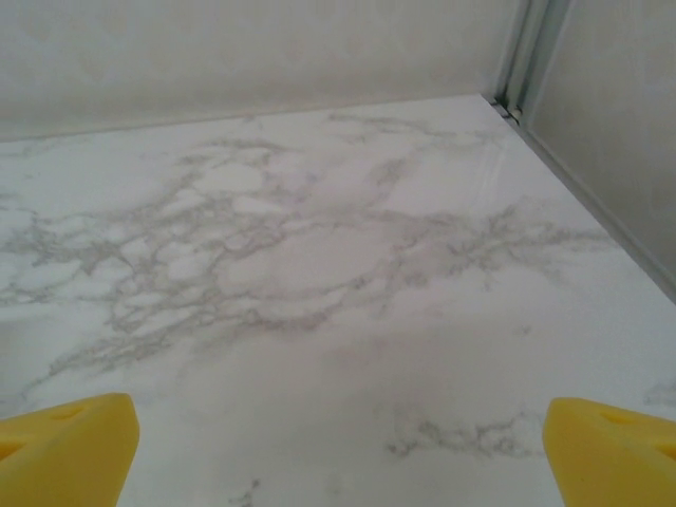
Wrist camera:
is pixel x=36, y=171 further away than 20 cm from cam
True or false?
true
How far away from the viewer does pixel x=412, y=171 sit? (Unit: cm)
approx. 35.9 cm
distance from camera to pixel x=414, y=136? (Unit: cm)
approx. 39.6 cm
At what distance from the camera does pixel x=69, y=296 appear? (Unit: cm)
approx. 26.7 cm
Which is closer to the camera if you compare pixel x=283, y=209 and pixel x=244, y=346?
pixel x=244, y=346
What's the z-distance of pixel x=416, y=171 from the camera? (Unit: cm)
approx. 35.9 cm
